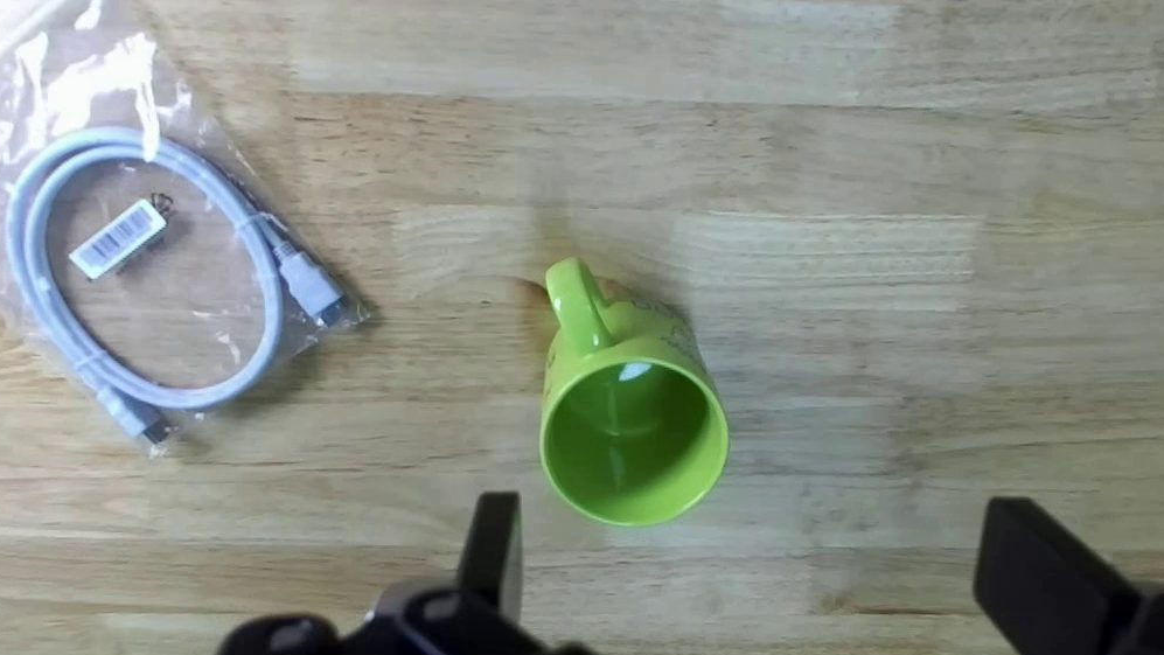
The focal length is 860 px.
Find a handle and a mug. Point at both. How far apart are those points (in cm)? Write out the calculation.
Handle: at (576, 295), depth ≈ 37.5 cm
Mug: at (633, 433), depth ≈ 47.0 cm
Offset in the image plane ≈ 6.8 cm
Depth offset = 47.0 − 37.5 = 9.5 cm
Distance = √(offset in the image plane² + depth offset²) = √(6.8² + 9.5²) = 11.7 cm
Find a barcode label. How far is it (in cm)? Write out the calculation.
Position in the image: (130, 231)
Edge pixels: (80, 270), (157, 211)
Span in pixels = √((157 − 80)² + (270 − 211)²) = 97 px
Physical span ≈ 5.0 cm
Distance from the camera = focal length × physical span ÷ span in pixels = 860 × 5.0 ÷ 97 = 44.3 cm
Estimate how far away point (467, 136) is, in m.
0.41
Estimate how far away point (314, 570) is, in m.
0.52
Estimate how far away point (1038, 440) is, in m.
0.50
